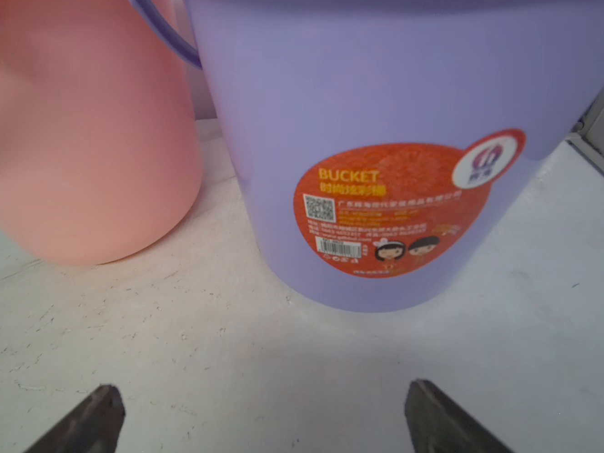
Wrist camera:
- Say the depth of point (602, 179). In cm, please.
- 30.0 centimeters
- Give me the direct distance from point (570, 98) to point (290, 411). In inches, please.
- 6.6 inches
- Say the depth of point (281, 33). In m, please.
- 0.085 meters
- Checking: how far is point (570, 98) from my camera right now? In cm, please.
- 10.5 centimeters
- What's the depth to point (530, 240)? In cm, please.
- 25.0 centimeters
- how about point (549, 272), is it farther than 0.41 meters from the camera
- nope
